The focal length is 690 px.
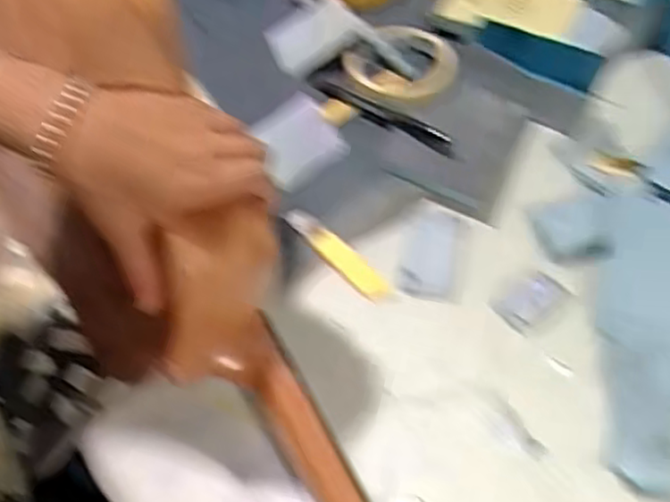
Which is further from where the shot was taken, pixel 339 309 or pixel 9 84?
pixel 339 309

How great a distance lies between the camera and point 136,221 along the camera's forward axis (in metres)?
0.367

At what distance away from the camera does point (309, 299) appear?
1.842 ft

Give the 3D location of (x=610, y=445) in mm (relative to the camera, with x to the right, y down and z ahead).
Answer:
(200, 141, 502)

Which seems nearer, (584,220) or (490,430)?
(490,430)

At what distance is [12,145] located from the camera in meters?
0.343

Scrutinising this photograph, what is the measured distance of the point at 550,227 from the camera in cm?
57.4

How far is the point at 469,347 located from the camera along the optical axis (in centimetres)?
53.6

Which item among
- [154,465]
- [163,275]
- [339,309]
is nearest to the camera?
[163,275]

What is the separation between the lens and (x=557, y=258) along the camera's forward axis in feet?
1.875

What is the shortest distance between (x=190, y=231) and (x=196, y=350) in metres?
0.084

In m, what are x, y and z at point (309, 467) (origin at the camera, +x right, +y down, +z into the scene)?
(-0.016, 0.135, 0.430)

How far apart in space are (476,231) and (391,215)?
7.4 centimetres

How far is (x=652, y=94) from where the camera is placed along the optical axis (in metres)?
0.653

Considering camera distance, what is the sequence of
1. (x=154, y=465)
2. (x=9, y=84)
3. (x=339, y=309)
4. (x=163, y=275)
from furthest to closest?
1. (x=339, y=309)
2. (x=154, y=465)
3. (x=163, y=275)
4. (x=9, y=84)

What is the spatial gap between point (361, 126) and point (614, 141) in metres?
0.233

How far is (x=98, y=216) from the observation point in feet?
1.186

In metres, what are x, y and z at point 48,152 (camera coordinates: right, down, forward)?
(-0.139, -0.048, 0.336)

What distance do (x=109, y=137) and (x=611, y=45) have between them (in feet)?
1.949

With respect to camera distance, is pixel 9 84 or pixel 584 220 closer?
pixel 9 84

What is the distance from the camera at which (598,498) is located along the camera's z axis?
48.6 centimetres

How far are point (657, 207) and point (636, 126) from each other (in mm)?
95

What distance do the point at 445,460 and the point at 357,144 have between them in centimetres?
28.1
